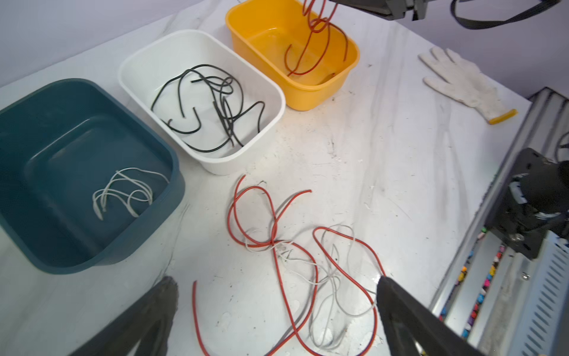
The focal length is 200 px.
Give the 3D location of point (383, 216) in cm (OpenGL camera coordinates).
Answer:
(15.9, -5.8, -30.5)

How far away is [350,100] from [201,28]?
36.4cm

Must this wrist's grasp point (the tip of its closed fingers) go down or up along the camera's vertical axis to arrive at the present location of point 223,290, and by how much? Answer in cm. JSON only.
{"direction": "down", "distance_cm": 8.4}

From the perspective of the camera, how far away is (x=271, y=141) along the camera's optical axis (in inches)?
13.52

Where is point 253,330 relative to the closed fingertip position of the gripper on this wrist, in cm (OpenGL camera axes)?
(-3.0, -12.0, -14.2)

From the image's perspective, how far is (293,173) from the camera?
12.70 inches

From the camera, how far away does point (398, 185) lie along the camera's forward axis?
327 millimetres

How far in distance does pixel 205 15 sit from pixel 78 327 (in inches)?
22.59

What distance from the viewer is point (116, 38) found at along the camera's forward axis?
1.379ft

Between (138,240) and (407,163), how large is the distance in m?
0.415

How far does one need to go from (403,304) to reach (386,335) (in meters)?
0.022

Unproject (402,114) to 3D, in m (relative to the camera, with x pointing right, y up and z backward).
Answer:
(0.242, 0.111, -0.392)

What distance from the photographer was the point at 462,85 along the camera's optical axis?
43.0 cm

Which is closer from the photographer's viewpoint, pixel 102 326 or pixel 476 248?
pixel 102 326

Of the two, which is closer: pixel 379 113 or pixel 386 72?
pixel 379 113

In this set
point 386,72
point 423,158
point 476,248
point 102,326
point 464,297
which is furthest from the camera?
point 386,72

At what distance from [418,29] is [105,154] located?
77.1 cm

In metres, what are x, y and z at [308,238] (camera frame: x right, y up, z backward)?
(0.042, -0.084, -0.283)

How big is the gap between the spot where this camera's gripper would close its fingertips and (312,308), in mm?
184

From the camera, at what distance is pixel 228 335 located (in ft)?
0.764

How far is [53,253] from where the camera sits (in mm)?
212

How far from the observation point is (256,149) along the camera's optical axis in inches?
12.06

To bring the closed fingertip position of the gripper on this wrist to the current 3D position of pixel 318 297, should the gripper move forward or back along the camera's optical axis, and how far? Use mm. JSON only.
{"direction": "forward", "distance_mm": 160}

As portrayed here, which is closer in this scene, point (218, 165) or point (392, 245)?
point (218, 165)

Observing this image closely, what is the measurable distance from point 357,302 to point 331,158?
7.78 inches

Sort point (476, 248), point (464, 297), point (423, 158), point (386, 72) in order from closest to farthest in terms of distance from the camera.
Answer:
point (464, 297), point (476, 248), point (423, 158), point (386, 72)

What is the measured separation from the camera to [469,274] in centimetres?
28.2
